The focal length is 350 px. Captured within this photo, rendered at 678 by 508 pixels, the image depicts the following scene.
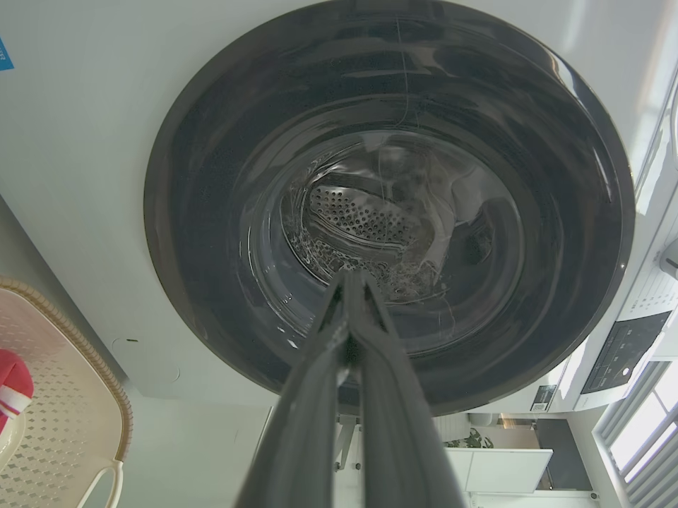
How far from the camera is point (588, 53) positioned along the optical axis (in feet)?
0.86

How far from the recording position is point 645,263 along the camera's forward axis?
343 mm

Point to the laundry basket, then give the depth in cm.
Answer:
[70, 394], 40.7 cm

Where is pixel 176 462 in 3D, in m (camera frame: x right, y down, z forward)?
(-0.387, 0.496, 0.795)

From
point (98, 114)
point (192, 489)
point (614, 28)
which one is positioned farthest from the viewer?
point (192, 489)

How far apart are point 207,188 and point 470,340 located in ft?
1.21

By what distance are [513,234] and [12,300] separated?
523mm

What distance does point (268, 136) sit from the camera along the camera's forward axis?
0.34 metres

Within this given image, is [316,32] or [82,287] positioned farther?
[82,287]

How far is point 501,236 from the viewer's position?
39.0 cm

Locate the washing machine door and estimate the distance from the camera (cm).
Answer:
[233, 211], 39.1 cm

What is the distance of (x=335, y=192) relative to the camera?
1.319ft

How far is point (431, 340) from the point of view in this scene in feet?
1.54

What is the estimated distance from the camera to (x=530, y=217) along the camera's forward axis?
357mm

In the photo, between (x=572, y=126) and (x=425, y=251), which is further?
(x=425, y=251)

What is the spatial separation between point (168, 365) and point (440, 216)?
53.7 centimetres

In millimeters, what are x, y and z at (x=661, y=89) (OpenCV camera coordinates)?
(260, -134, 266)

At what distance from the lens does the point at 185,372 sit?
618 millimetres

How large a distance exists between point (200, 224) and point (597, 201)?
1.329 ft
